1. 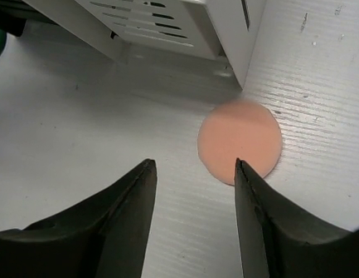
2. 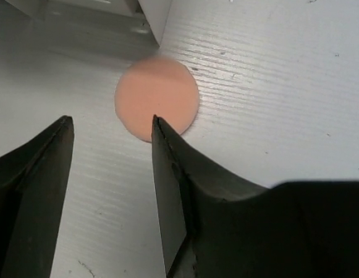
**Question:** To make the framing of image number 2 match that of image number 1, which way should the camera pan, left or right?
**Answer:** Left

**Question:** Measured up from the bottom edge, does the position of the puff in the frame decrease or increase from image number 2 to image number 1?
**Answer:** Decrease

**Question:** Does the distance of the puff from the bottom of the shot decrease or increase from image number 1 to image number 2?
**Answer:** Increase

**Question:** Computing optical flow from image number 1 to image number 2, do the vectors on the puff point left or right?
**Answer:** Left

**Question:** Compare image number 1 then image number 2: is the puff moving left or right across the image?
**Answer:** Left

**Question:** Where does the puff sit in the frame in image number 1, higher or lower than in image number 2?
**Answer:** Lower

